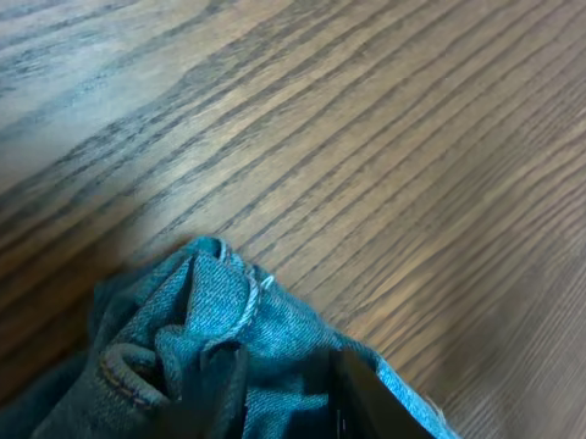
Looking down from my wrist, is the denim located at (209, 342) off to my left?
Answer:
yes
